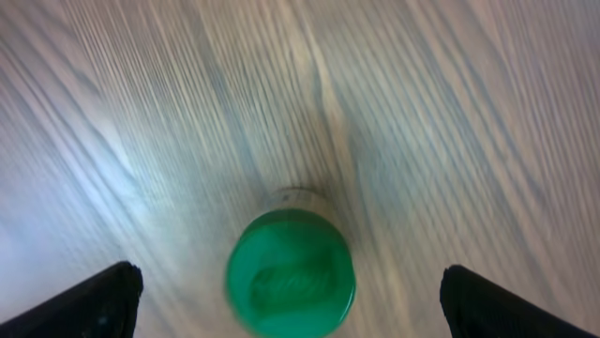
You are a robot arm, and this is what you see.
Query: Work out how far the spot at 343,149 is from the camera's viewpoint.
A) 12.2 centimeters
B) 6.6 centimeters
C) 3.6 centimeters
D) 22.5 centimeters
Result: D
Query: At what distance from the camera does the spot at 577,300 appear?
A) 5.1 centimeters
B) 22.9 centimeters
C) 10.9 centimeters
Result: B
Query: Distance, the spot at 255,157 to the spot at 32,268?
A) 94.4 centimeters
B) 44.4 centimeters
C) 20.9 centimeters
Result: C
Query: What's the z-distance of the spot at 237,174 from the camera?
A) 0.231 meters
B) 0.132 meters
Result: A
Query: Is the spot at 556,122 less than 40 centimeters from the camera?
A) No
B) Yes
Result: B
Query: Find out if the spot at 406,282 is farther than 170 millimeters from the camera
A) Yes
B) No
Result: A
